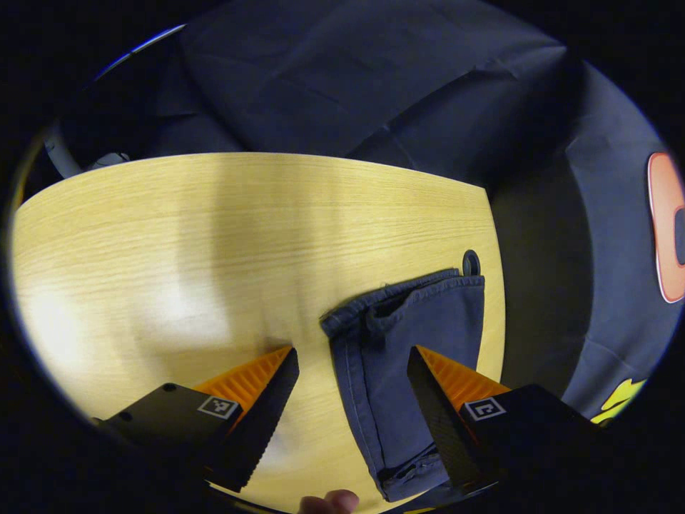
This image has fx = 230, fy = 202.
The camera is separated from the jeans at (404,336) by 19 centimetres.
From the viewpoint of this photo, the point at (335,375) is 18 centimetres away.
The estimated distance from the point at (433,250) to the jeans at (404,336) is 13 centimetres.
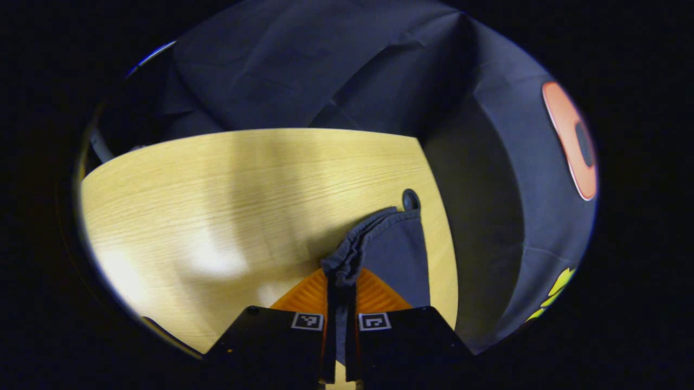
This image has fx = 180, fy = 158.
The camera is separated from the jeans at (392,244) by 22 centimetres.
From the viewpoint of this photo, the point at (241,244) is 13 centimetres away.
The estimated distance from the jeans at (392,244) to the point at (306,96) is 46 centimetres.
